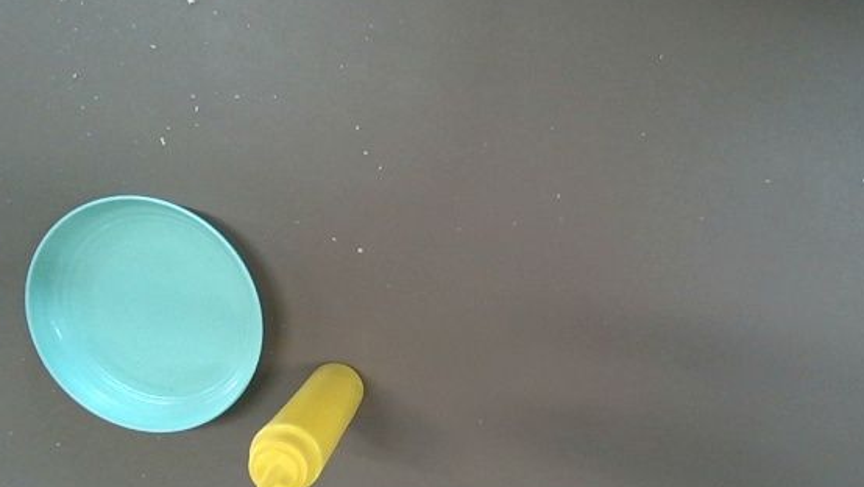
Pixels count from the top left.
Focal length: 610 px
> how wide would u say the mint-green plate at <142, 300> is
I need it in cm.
Around 19.7 centimeters.
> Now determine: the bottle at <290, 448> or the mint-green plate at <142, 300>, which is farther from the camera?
The mint-green plate.
